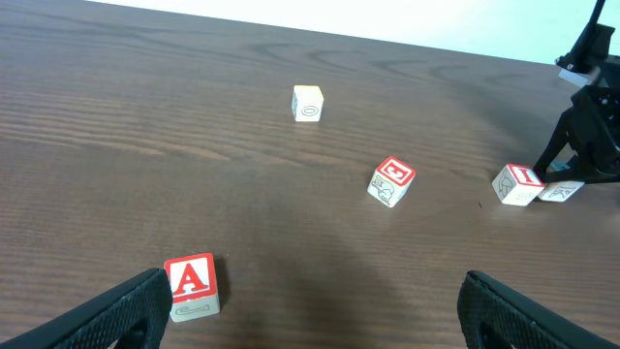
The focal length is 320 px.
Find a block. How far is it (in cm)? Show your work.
Pixel: (190, 270)
Edges: (188, 256), (195, 317)
Span in the image = √((195 - 188)² + (317 - 256)²) = 61 px
Physical span ≈ 3.9 cm
Distance from the camera = focal length · physical span / span in the image = 320 · 3.9 / 61 = 20.5 cm
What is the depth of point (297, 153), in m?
0.333
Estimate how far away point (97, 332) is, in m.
0.065
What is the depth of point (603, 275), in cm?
28.3
